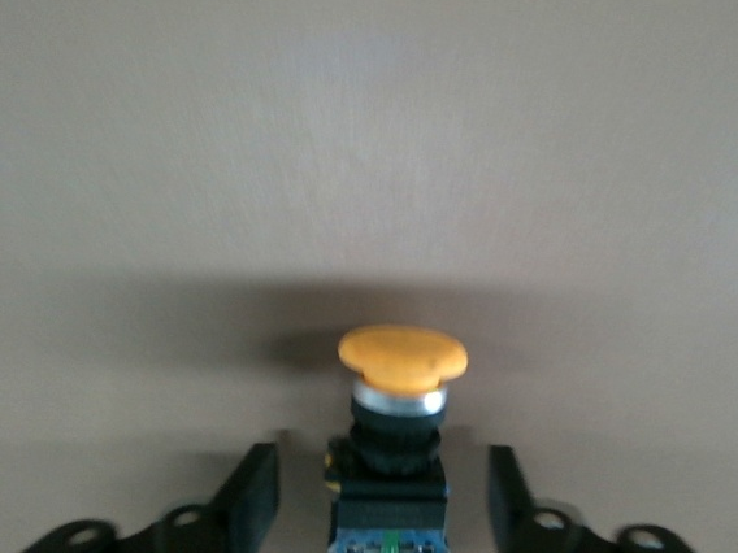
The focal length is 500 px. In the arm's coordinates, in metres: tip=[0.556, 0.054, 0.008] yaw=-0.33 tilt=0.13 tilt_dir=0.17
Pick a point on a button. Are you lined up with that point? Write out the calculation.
Button: pixel (394, 454)
Going straight down, the gripper lands at: (385, 469)
Error right in the image ≈ 0.001 m
Error up in the image ≈ 0.012 m
Image right, in the arm's axes = (cos(yaw), sin(yaw)) = (cos(-0.33), sin(-0.33)) = (0.946, -0.324)
Image up, in the arm's axes = (-sin(yaw), cos(yaw)) = (0.324, 0.946)
Move = error right × image right + error up × image up = 0.001 × (0.946, -0.324) + 0.012 × (0.324, 0.946) = (0.005, 0.011) m
Target = tip + move = (0.556, 0.054) + (0.005, 0.011) = (0.561, 0.065) m
Length of the move = √(0.005² + 0.011²) = 0.012 m
Lined up (within 0.02 m)? 0.012 < 0.02, so yes
